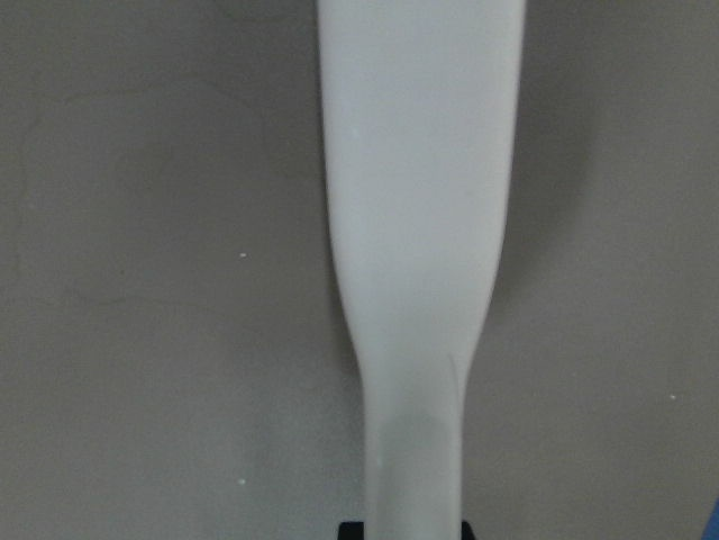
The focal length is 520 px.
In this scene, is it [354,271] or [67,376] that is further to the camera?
[67,376]

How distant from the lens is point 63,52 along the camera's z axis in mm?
153

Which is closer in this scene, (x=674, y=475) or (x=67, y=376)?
(x=67, y=376)

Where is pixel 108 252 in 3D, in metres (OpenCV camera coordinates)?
(-0.086, -0.005, 0.177)

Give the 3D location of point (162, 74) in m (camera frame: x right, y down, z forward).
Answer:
(-0.059, -0.058, 0.155)

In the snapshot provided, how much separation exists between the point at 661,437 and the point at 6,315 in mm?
256

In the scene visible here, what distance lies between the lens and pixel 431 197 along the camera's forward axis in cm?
15.0

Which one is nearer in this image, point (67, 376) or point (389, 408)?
point (389, 408)

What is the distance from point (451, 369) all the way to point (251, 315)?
0.074 metres

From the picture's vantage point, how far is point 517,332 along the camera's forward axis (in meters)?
0.191

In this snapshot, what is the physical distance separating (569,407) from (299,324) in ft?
0.364

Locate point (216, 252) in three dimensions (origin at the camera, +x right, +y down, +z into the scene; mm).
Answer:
(-49, -5, 177)

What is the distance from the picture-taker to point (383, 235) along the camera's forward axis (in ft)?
0.503

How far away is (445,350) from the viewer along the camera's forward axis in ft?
0.524

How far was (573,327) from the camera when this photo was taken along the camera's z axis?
0.191m

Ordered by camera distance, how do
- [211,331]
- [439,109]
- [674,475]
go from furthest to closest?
[674,475]
[211,331]
[439,109]

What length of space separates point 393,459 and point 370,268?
5.8cm

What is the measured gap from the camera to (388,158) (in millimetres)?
148

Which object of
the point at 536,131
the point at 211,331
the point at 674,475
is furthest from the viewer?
the point at 674,475

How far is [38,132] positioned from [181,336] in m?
0.081

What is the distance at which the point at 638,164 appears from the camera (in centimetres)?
16.9

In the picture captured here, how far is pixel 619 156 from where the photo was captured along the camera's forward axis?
168 mm

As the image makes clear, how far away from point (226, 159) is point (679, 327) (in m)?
0.172
